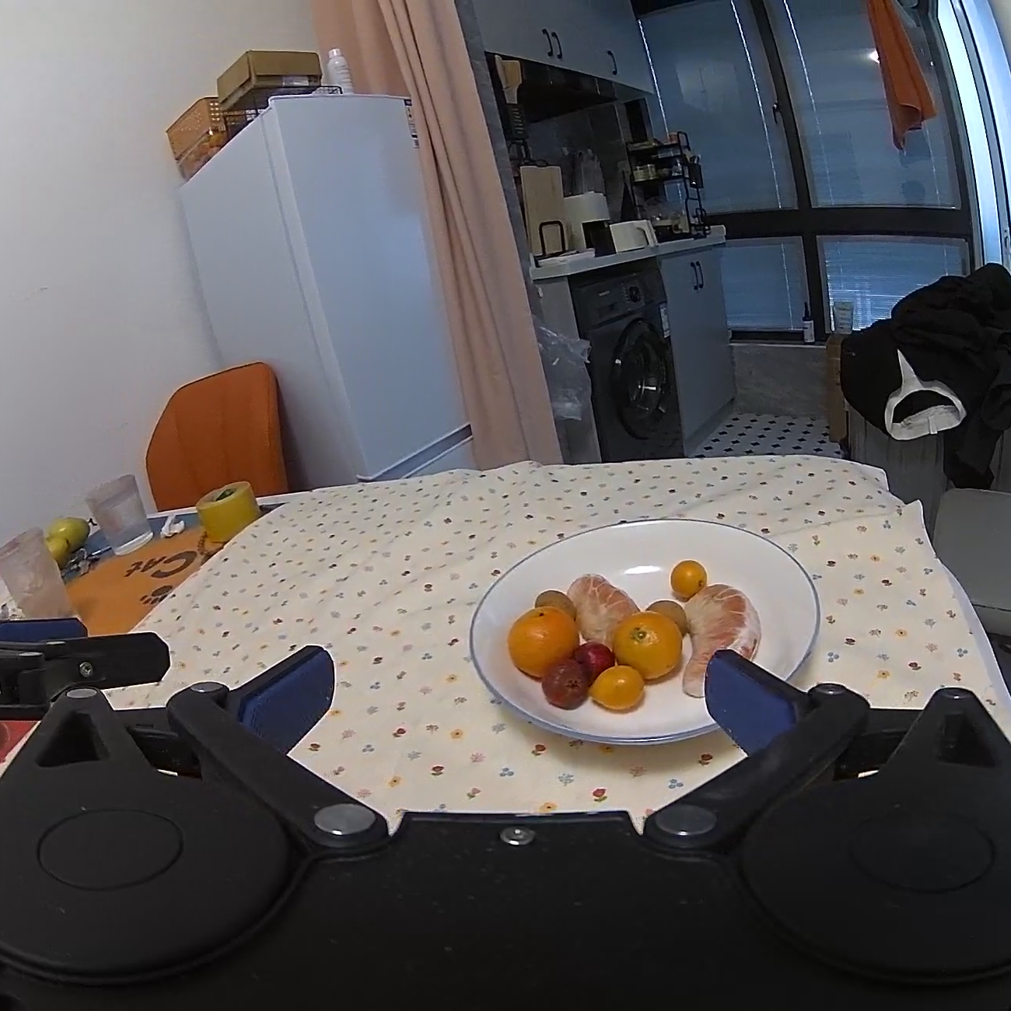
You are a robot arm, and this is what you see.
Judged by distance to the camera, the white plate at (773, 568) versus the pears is closer.
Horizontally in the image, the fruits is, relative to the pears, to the right.
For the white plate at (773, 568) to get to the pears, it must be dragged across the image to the left.
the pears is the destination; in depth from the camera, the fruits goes farther
